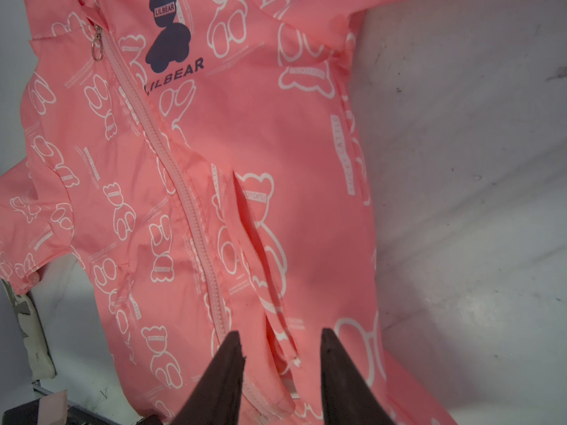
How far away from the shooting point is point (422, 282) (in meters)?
0.159

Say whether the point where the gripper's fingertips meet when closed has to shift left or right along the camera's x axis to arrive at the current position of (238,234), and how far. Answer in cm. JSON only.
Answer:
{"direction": "left", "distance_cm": 2.6}

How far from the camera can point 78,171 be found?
285 millimetres

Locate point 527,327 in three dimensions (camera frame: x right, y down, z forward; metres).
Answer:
(0.139, 0.061, 0.139)

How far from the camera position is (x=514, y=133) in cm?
12.9

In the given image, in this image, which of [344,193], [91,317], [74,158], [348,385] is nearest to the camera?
[348,385]

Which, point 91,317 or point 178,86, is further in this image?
point 91,317

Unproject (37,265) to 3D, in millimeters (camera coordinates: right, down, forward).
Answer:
(-391, 79, 368)

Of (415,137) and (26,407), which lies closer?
(415,137)

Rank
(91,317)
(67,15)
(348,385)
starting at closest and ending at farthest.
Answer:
(348,385) < (67,15) < (91,317)

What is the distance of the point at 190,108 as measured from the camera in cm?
15.9

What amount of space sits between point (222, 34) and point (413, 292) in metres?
0.213

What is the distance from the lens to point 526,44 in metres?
0.122

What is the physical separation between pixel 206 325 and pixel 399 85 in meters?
0.231

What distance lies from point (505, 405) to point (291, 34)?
0.814ft

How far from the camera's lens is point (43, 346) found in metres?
0.487

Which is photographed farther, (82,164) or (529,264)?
(82,164)

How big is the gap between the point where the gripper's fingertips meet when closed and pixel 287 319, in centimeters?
2.7

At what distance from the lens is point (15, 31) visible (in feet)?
1.169

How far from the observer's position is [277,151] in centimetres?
12.5

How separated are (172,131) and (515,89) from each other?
205mm

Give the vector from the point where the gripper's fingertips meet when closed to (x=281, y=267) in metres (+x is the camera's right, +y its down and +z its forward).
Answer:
(0.000, -0.024, 0.027)

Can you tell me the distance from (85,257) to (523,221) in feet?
1.380

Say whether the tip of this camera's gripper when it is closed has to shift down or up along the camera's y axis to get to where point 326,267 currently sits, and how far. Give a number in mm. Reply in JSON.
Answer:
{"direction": "up", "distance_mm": 25}

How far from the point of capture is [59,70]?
246 mm

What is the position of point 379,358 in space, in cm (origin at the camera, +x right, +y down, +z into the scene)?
(4.3, 6.1, 10.8)

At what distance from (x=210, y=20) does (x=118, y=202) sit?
20.8 cm
